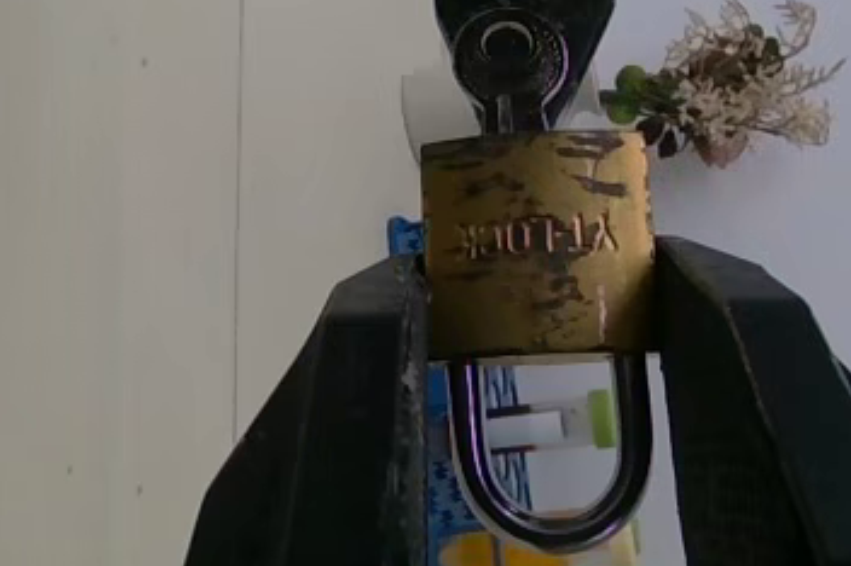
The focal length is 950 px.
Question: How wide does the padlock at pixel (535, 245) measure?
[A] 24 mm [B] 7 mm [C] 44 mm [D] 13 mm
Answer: A

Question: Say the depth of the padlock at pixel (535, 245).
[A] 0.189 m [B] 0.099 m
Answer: B

